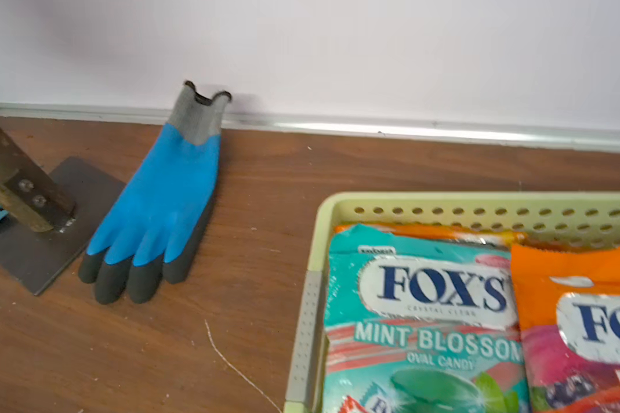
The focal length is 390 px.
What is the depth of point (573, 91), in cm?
37.8
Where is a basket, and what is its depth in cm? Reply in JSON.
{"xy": [590, 220], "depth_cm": 28.5}
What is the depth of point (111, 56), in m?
0.50
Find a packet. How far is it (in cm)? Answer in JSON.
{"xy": [423, 394], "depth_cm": 21.6}
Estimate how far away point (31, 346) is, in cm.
38.6
